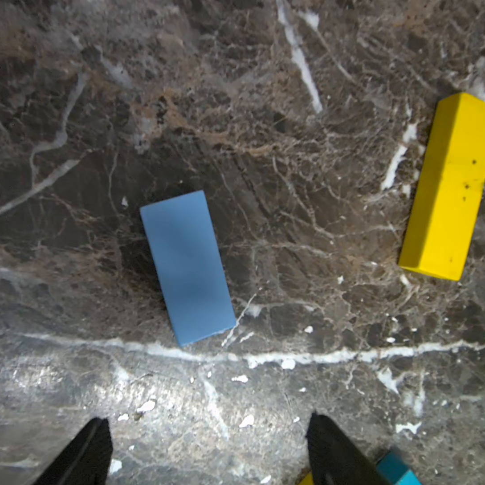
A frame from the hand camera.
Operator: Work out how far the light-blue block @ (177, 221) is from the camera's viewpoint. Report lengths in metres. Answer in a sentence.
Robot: Looking through the camera, the light-blue block @ (177, 221) is about 0.130 metres away.
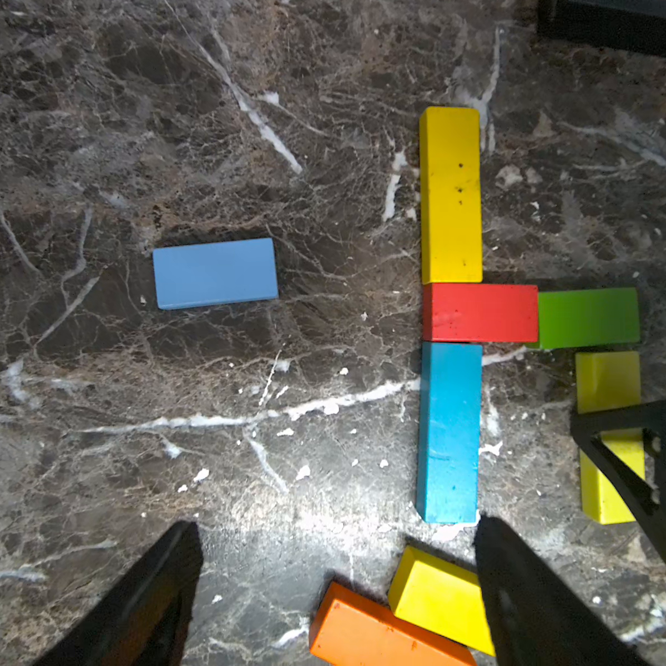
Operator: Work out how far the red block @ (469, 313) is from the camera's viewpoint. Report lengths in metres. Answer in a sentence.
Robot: Looking through the camera, the red block @ (469, 313) is about 0.201 metres away.
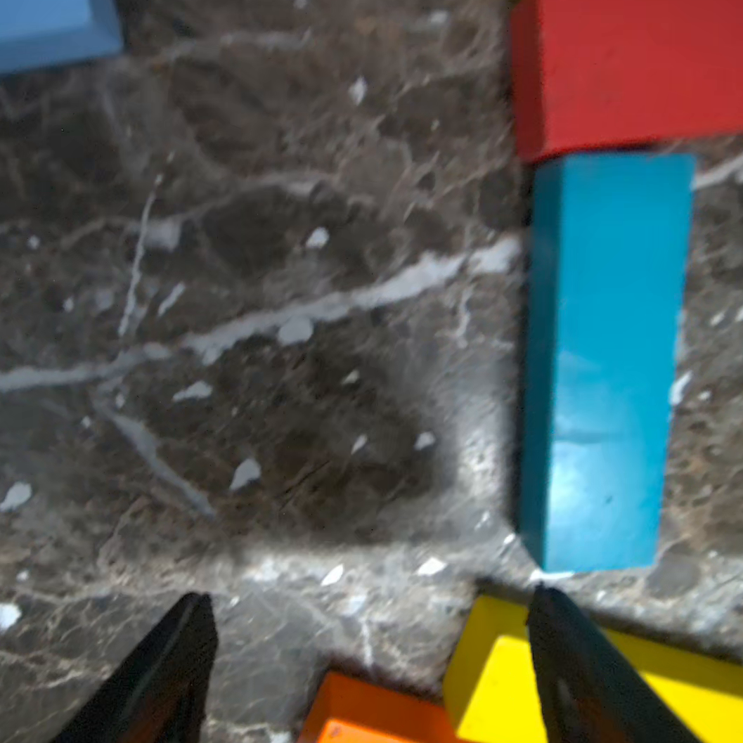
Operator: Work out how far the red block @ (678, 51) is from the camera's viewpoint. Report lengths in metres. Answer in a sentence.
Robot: Looking through the camera, the red block @ (678, 51) is about 0.092 metres away.
